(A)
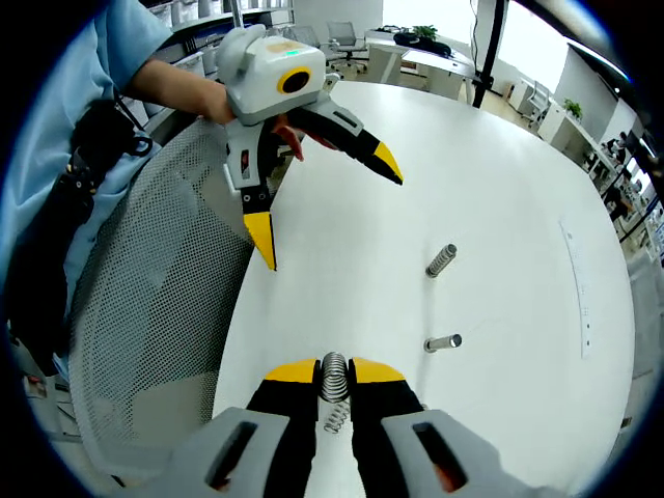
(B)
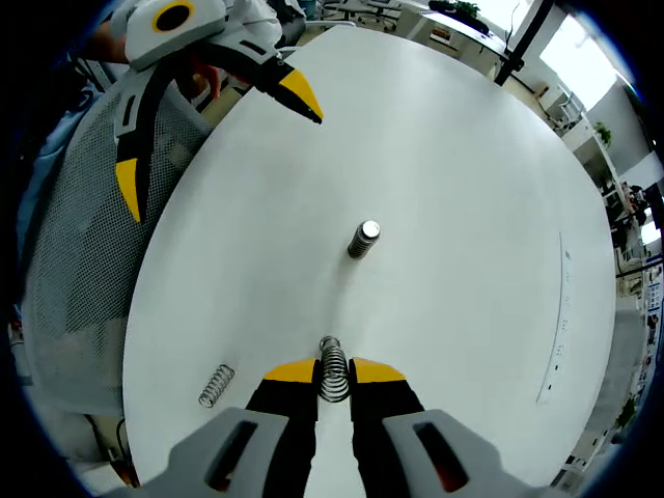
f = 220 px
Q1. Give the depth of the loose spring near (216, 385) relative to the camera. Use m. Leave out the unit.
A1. 0.151

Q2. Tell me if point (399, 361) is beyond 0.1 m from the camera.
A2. Yep.

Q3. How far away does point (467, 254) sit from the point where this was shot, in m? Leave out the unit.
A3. 0.204

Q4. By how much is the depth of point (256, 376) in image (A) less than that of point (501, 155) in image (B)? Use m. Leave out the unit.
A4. 0.054

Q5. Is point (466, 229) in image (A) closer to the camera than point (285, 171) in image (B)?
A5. Nope.

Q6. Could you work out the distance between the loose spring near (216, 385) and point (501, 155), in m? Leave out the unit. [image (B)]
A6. 0.480

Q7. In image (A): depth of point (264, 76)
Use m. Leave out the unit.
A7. 0.100

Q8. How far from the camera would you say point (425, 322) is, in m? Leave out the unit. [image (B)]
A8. 0.186

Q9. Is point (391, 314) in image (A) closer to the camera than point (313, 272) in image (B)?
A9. Nope.

